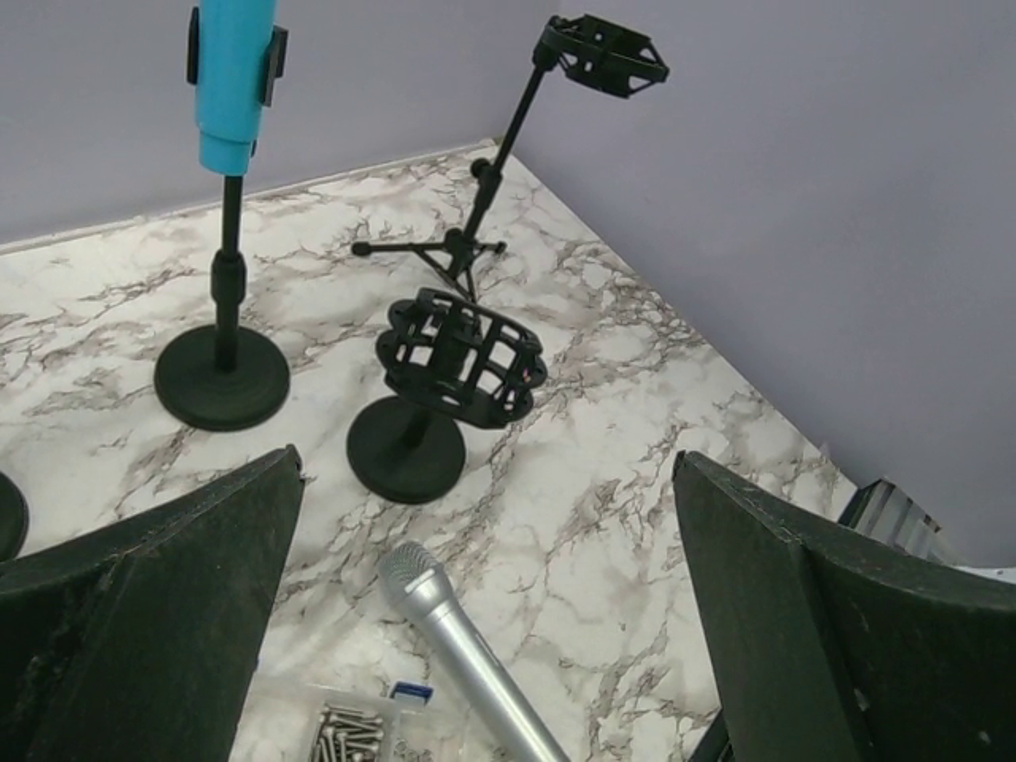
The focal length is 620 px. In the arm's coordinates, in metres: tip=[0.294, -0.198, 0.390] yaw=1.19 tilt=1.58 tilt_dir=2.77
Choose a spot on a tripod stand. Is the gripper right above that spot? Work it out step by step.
Tripod stand: at (600, 54)
Where the gripper would land: (302, 752)
Offset right in the picture ≈ 0.080 m
Offset up in the picture ≈ 0.370 m
Picture right, in the arm's axes = (cos(yaw), sin(yaw)) = (cos(1.19), sin(1.19)) = (0.372, 0.928)
Picture up, in the arm's axes = (-sin(yaw), cos(yaw)) = (-0.928, 0.372)
Move = offset right * picture right + offset up * picture up = 0.080 * (0.372, 0.928) + 0.370 * (-0.928, 0.372) = (-0.314, 0.212) m
Target = tip + move = (0.294, -0.198) + (-0.314, 0.212) = (-0.020, 0.014) m
Distance to move = sqrt((-0.314)^2 + 0.212^2) = 0.379 m
Lined up (within 0.02 m)? 0.379 >= 0.02, so no
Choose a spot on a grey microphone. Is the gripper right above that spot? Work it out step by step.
Grey microphone: at (415, 580)
Where the gripper would land: (302, 752)
Offset right in the picture ≈ 0.053 m
Offset up in the picture ≈ 0.110 m
Picture right, in the arm's axes = (cos(yaw), sin(yaw)) = (cos(1.19), sin(1.19)) = (0.372, 0.928)
Picture up, in the arm's axes = (-sin(yaw), cos(yaw)) = (-0.928, 0.372)
Move = offset right * picture right + offset up * picture up = 0.053 * (0.372, 0.928) + 0.110 * (-0.928, 0.372) = (-0.082, 0.090) m
Target = tip + move = (0.294, -0.198) + (-0.082, 0.090) = (0.212, -0.108) m
Distance to move = sqrt((-0.082)^2 + 0.090^2) = 0.122 m
Lined up (within 0.02 m)? 0.122 >= 0.02, so no
